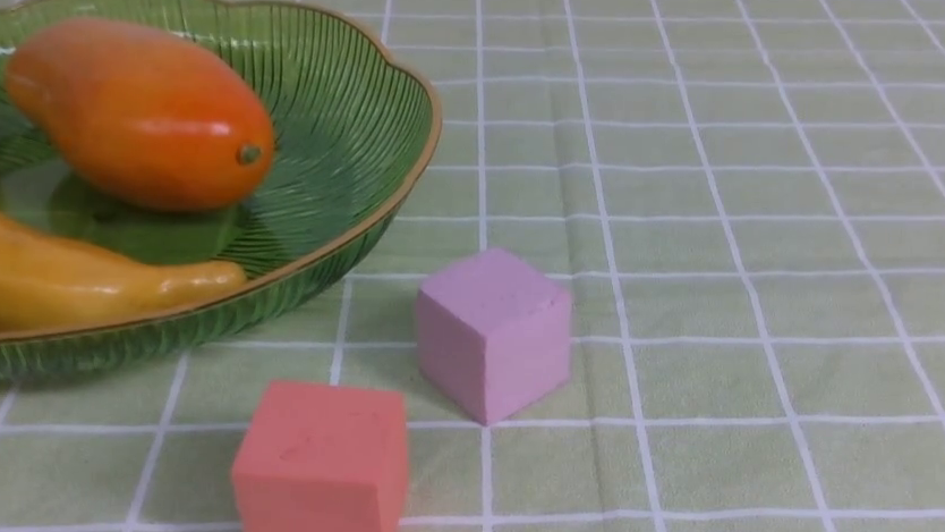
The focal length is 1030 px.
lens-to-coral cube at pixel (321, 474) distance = 0.253 metres
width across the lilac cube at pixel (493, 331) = 0.055 metres
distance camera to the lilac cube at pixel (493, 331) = 0.300 metres
